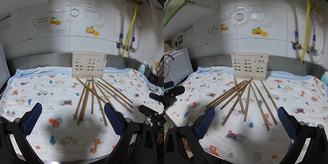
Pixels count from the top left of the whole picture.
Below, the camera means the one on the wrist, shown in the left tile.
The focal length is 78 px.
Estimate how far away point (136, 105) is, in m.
0.268
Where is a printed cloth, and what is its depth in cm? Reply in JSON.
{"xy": [47, 95], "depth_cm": 31.4}
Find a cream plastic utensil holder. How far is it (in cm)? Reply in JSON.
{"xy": [88, 64], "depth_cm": 39.2}
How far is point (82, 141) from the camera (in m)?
0.171
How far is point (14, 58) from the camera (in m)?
0.421
